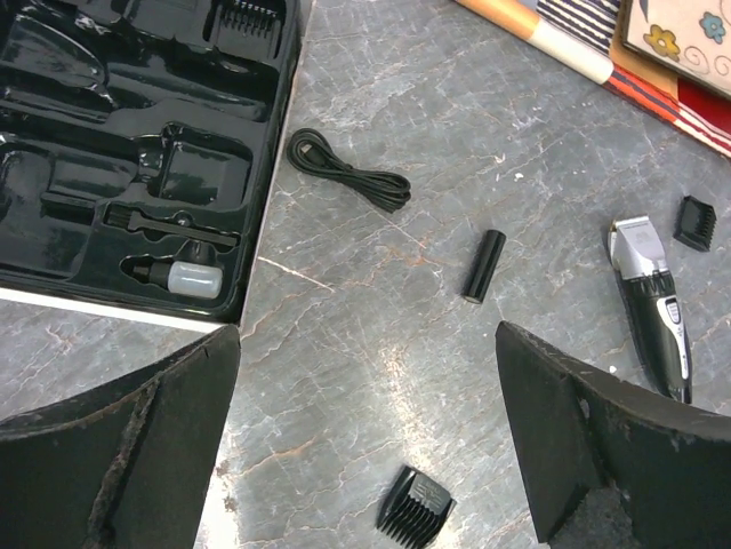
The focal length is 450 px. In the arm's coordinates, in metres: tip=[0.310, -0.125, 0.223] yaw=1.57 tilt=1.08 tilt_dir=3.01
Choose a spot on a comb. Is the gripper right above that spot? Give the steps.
Comb: pixel (417, 508)
Spot straight below the gripper: (305, 348)
Error right in the picture ≈ 0.088 m
Error up in the picture ≈ -0.122 m
Picture right, in the arm's axes = (cos(yaw), sin(yaw)) = (cos(1.57), sin(1.57)) = (0.001, 1.000)
Picture up, in the arm's axes = (-sin(yaw), cos(yaw)) = (-1.000, 0.001)
Move = error right × picture right + error up × picture up = 0.088 × (0.001, 1.000) + (-0.122) × (-1.000, 0.001) = (0.122, 0.088) m
Target = tip + move = (0.310, -0.125) + (0.122, 0.088) = (0.432, -0.037) m
Distance to move = √(0.122² + 0.088²) = 0.150 m
Lined up (within 0.02 m)? 0.150 ≥ 0.02, so no
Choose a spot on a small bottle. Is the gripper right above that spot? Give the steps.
Small bottle: pixel (181, 277)
Spot straight below the gripper: (305, 348)
Error right in the picture ≈ -0.086 m
Error up in the picture ≈ 0.043 m
Picture right, in the arm's axes = (cos(yaw), sin(yaw)) = (cos(1.57), sin(1.57)) = (0.001, 1.000)
Picture up, in the arm's axes = (-sin(yaw), cos(yaw)) = (-1.000, 0.001)
Move = error right × picture right + error up × picture up = -0.086 × (0.001, 1.000) + 0.043 × (-1.000, 0.001) = (-0.043, -0.086) m
Target = tip + move = (0.310, -0.125) + (-0.043, -0.086) = (0.267, -0.211) m
Distance to move = √((-0.043)² + (-0.086)²) = 0.096 m
Lined up (within 0.02 m)? 0.096 ≥ 0.02, so no
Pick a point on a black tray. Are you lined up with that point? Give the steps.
Black tray: pixel (143, 105)
Spot straight below the gripper: (305, 348)
Error right in the picture ≈ -0.121 m
Error up in the picture ≈ 0.164 m
Picture right, in the arm's axes = (cos(yaw), sin(yaw)) = (cos(1.57), sin(1.57)) = (0.001, 1.000)
Picture up, in the arm's axes = (-sin(yaw), cos(yaw)) = (-1.000, 0.001)
Move = error right × picture right + error up × picture up = -0.121 × (0.001, 1.000) + 0.164 × (-1.000, 0.001) = (-0.164, -0.121) m
Target = tip + move = (0.310, -0.125) + (-0.164, -0.121) = (0.146, -0.246) m
Distance to move = √((-0.164)² + (-0.121)²) = 0.204 m
Lined up (within 0.02 m)? 0.204 ≥ 0.02, so no
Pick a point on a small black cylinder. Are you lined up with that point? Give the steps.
Small black cylinder: pixel (491, 246)
Spot straight below the gripper: (305, 348)
Error right in the picture ≈ 0.158 m
Error up in the picture ≈ 0.089 m
Picture right, in the arm's axes = (cos(yaw), sin(yaw)) = (cos(1.57), sin(1.57)) = (0.001, 1.000)
Picture up, in the arm's axes = (-sin(yaw), cos(yaw)) = (-1.000, 0.001)
Move = error right × picture right + error up × picture up = 0.158 × (0.001, 1.000) + 0.089 × (-1.000, 0.001) = (-0.089, 0.158) m
Target = tip + move = (0.310, -0.125) + (-0.089, 0.158) = (0.221, 0.033) m
Distance to move = √((-0.089)² + 0.158²) = 0.181 m
Lined up (within 0.02 m)? 0.181 ≥ 0.02, so no
